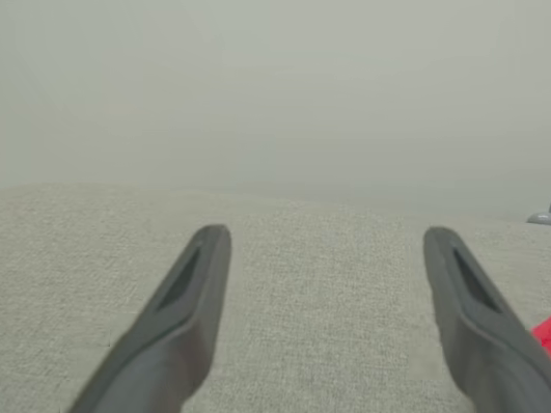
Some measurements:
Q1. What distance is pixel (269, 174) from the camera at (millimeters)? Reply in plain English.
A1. The distance between the lens and pixel (269, 174) is 775 mm.

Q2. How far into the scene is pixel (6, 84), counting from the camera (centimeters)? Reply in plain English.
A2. The depth of pixel (6, 84) is 80.2 cm.

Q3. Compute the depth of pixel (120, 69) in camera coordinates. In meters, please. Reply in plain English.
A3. Pixel (120, 69) has a depth from the camera of 0.749 m.

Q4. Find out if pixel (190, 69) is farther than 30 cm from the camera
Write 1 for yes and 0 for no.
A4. 1

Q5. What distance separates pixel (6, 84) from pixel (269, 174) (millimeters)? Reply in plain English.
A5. Pixel (6, 84) and pixel (269, 174) are 408 mm apart.

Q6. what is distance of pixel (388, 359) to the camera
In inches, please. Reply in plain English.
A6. Along the camera's viewing axis, pixel (388, 359) is 10.5 in out.

